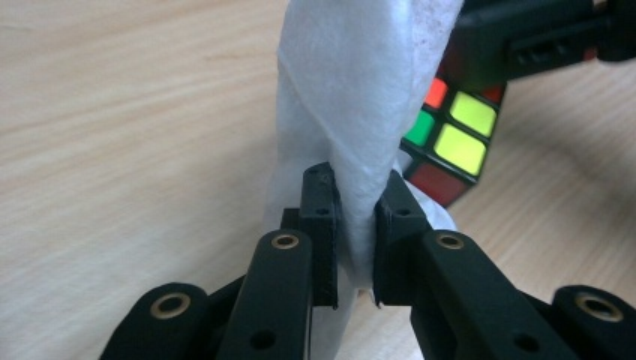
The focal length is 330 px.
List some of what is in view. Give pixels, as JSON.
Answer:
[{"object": "white wipe", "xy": [360, 90]}]

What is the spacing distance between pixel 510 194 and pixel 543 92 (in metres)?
0.097

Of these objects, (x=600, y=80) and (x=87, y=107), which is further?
(x=600, y=80)

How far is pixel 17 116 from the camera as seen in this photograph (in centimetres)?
14.0

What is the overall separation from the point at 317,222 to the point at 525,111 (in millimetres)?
193

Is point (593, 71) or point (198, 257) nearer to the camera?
point (198, 257)

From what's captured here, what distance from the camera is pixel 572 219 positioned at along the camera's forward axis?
168mm

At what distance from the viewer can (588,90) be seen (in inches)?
8.98

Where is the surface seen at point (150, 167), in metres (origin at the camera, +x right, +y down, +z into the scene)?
(-0.072, -0.005, 0.140)

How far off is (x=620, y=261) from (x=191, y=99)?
22.8 cm

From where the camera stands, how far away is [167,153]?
144mm

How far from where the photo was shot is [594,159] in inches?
7.63

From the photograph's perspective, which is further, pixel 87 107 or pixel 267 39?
pixel 267 39

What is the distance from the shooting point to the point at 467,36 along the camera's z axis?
9.6 centimetres

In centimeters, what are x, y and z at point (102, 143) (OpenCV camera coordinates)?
(-9.4, -1.6, 14.1)

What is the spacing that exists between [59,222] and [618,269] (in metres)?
0.250

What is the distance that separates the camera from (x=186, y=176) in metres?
0.141

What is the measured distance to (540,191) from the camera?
0.173 meters
